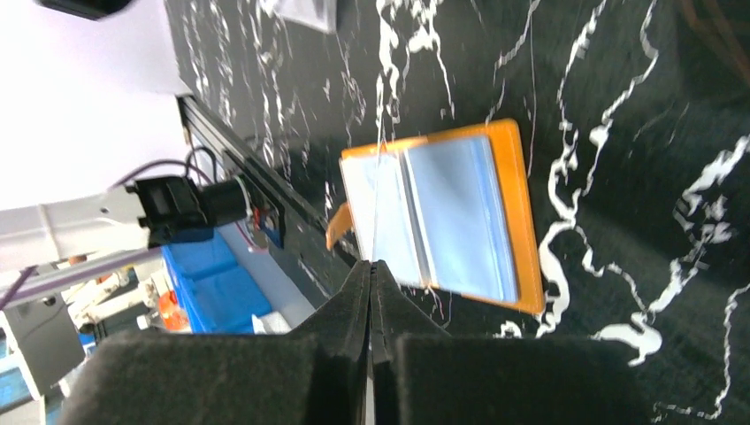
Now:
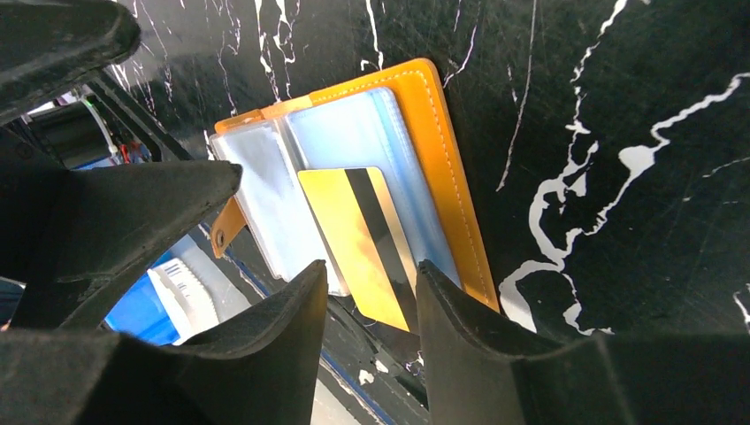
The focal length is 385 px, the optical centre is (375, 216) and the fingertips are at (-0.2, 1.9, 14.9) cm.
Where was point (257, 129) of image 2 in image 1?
[380, 156]
